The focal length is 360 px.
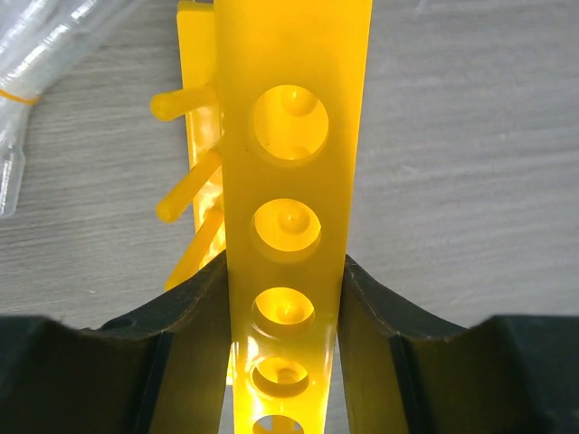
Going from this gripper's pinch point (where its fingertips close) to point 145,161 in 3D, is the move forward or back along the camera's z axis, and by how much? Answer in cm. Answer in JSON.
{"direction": "forward", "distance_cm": 4.2}

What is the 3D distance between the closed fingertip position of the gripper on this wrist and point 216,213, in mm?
45

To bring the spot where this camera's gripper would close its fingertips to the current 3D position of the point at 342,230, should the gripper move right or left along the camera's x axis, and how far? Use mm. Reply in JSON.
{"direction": "right", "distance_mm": 19}

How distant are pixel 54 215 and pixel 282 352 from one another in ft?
0.507

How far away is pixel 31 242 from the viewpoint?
202 millimetres

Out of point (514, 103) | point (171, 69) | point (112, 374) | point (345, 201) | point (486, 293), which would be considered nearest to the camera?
point (112, 374)

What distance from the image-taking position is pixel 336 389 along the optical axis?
0.290 m

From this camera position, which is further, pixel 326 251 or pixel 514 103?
pixel 514 103

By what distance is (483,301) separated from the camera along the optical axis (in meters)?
0.270

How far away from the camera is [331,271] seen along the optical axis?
0.117 m

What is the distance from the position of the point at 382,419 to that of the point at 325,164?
0.214 ft

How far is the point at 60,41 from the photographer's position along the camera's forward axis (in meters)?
0.159

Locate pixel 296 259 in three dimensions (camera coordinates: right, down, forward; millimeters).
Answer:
(2, 14, 116)

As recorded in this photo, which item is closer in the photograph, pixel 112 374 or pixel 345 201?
pixel 112 374

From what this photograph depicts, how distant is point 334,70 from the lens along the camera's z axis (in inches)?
3.59

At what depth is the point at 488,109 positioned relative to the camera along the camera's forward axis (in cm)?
20.5

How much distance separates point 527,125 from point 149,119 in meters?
0.219

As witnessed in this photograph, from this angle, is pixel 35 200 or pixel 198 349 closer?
pixel 198 349

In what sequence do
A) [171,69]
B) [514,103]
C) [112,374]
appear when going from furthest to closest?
[514,103] > [171,69] > [112,374]

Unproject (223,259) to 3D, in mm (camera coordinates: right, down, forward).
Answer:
(-24, 15, 127)

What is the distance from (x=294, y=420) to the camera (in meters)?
0.152

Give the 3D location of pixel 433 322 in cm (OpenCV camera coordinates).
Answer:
(3.0, 2.2, 7.4)

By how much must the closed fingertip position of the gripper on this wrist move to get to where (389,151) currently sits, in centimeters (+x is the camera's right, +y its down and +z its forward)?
(6.1, -5.6, 5.9)

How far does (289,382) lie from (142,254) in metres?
0.125

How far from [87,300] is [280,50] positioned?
20.8 centimetres

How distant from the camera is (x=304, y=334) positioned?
127 mm

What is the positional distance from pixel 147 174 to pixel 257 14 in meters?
0.133
